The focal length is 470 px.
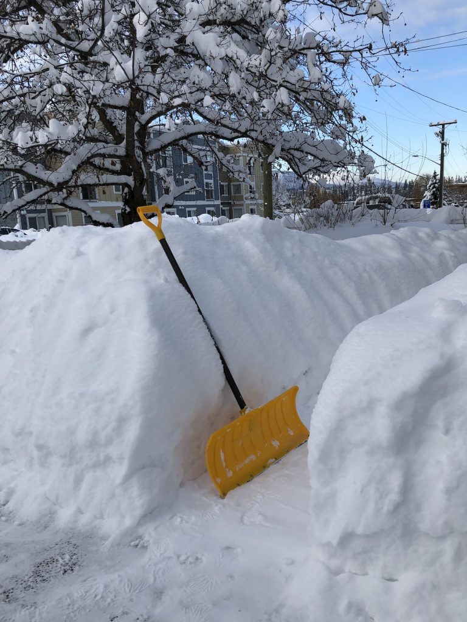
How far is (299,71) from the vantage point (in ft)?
20.2

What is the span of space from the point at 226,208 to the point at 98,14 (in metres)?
43.0

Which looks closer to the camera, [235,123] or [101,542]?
[101,542]

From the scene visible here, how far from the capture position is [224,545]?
244 centimetres

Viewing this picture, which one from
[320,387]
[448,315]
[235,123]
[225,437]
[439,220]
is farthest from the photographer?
[439,220]

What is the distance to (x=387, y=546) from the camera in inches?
76.6

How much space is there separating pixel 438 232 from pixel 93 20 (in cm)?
542

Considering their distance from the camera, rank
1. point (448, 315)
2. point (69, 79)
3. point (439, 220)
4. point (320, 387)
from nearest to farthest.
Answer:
point (448, 315), point (320, 387), point (69, 79), point (439, 220)

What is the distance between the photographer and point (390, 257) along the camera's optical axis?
5.40 meters

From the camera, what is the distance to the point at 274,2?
5746mm

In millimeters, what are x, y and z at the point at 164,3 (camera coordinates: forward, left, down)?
(6758, 999, -4458)

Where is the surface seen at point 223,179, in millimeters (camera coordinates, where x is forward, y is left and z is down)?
(42812, 920, -12071)

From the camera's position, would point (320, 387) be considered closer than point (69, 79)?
Yes

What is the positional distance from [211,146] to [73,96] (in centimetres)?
281

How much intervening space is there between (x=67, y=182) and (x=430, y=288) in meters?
5.94

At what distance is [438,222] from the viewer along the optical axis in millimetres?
10555

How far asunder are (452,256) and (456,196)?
48.0m

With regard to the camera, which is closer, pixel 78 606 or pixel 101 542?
pixel 78 606

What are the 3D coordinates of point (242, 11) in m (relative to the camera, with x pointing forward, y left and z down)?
(6.25, -0.12, -4.02)

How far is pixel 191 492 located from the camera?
2.93m

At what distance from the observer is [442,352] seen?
6.28 ft

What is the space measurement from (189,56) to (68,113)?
7.98 ft

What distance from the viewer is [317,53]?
6.79 meters
